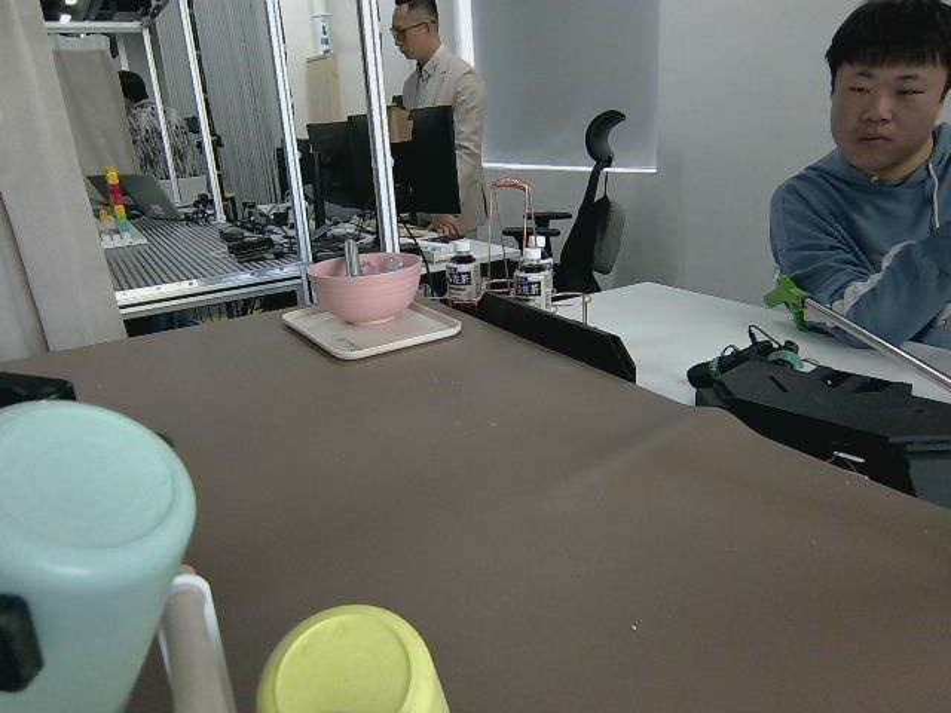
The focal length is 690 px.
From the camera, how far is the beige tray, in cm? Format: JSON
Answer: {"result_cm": 116.2}
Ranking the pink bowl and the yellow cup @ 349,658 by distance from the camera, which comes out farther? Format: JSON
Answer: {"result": "pink bowl"}
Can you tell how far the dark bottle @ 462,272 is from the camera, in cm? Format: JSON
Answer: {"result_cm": 125.4}
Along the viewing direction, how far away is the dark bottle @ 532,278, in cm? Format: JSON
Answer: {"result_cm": 114.1}
